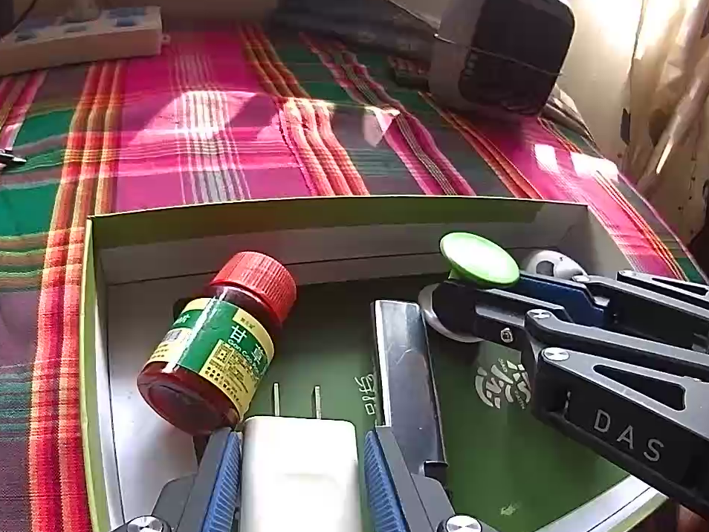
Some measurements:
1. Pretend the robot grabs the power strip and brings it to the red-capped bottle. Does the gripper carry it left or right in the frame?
Right.
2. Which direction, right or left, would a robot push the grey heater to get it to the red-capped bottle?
Left.
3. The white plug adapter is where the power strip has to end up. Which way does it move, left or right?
Right.
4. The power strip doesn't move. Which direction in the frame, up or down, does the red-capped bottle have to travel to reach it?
Up.
